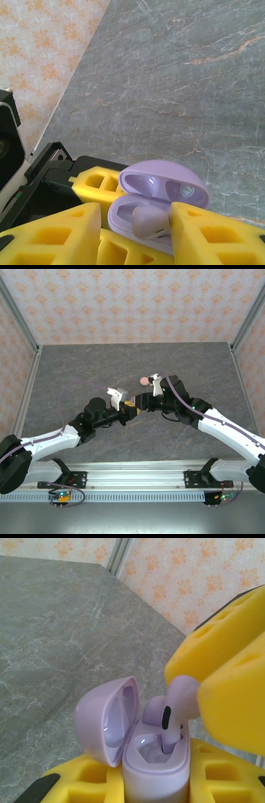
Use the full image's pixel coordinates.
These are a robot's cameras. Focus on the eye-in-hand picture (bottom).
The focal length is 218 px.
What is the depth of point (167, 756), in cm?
7.1
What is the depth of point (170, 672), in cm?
8.4
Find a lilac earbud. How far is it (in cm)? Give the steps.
Location: (178, 700)
Edge pixels: (180, 675), (180, 739)
Size in pixels = 739 - 675 = 64 px
Physical size ≈ 2.2 cm
Distance = focal length * physical size / size in pixels = 218 * 2.2 / 64 = 7.5 cm
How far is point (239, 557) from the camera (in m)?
0.57
